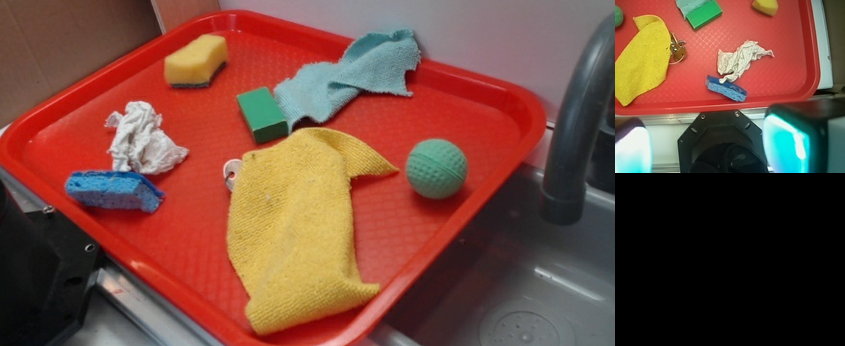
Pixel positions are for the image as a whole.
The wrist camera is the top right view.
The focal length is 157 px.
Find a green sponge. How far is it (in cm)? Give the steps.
Position in the image: (704, 14)
Opposite edges: (689, 23), (719, 5)
Span in the image = √((719 − 689)² + (23 − 5)²) = 35 px
Physical span ≈ 6.6 cm
Depth = focal length × physical span / span in the image = 157 × 6.6 / 35 = 29.6 cm
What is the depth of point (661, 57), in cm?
29.2
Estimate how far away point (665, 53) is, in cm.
29.2
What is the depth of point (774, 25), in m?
0.306
